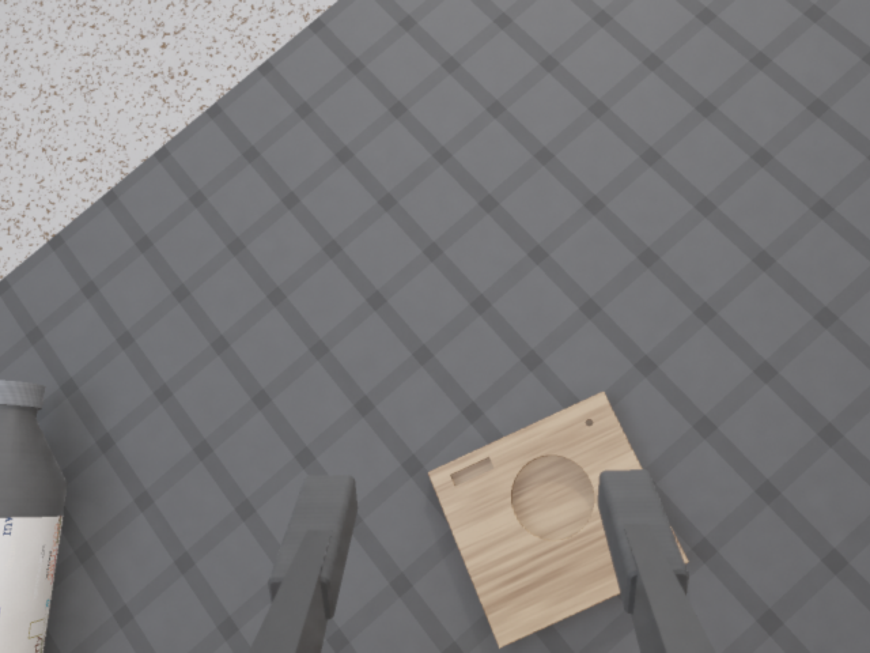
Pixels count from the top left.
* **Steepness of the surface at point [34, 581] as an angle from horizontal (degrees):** 87
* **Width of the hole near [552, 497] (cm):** 4
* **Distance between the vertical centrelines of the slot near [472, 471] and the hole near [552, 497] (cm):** 4
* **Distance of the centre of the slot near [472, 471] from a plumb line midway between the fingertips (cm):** 4
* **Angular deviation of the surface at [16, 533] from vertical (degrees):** 27
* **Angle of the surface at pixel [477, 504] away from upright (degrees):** 90
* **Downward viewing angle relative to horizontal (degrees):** 72
